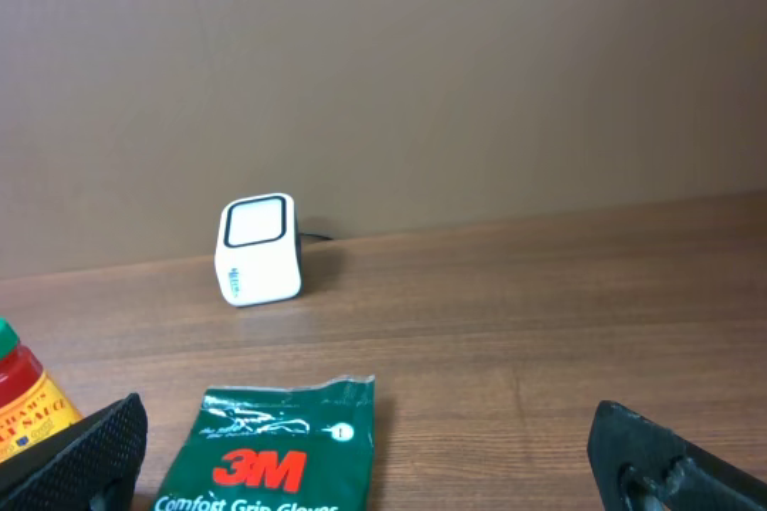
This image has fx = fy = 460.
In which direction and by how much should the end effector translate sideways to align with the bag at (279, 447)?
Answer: Left by 6.0 centimetres.
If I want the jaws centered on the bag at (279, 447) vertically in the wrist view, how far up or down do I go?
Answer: Down by 17.5 centimetres.
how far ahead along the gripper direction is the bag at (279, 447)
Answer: Roughly 15.4 centimetres.
